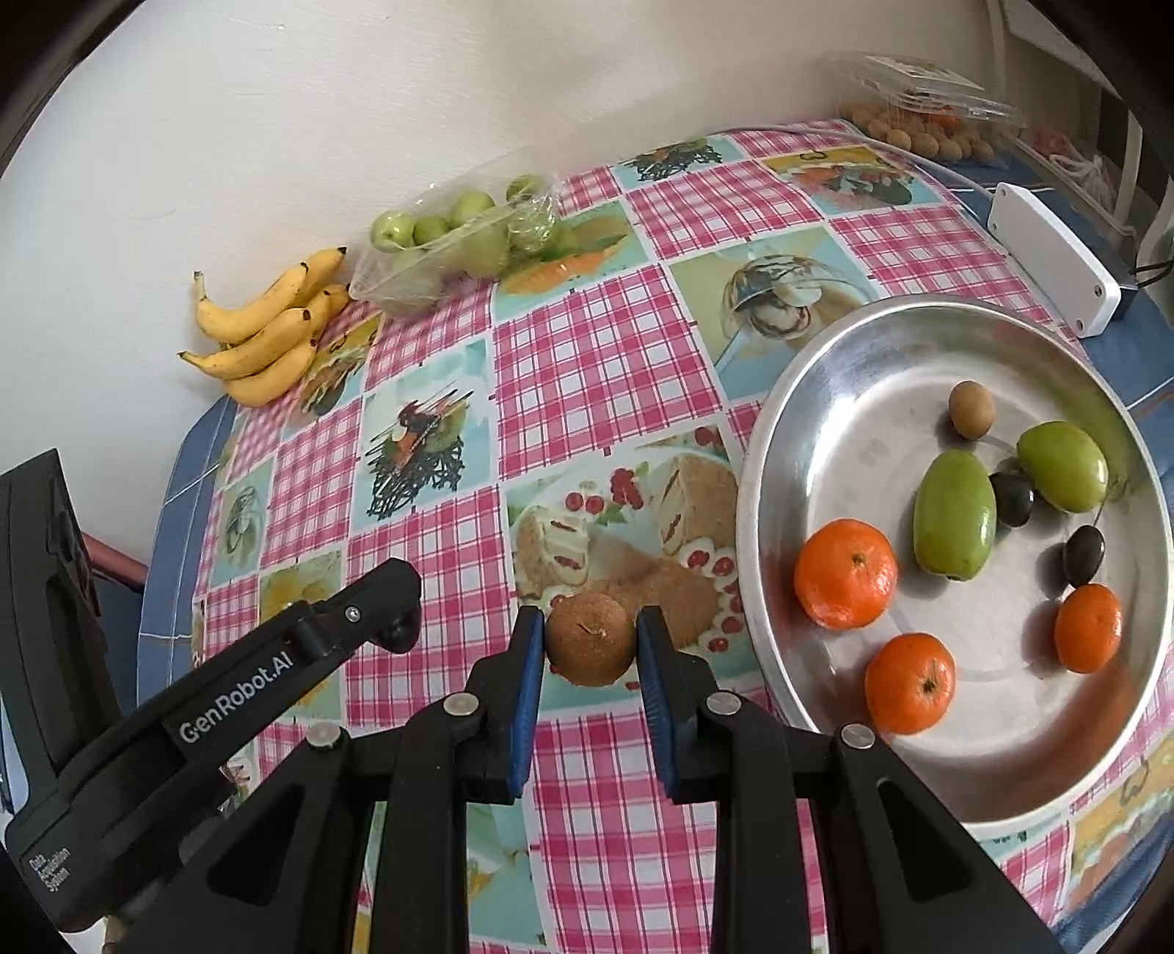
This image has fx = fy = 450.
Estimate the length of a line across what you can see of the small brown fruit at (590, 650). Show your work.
Actual span ≈ 2.7 cm
Edge pixels: (590, 589), (590, 687)
Span in pixels = 687 - 589 = 98 px
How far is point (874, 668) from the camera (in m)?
0.128
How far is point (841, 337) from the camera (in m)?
0.165
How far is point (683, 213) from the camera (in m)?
0.277
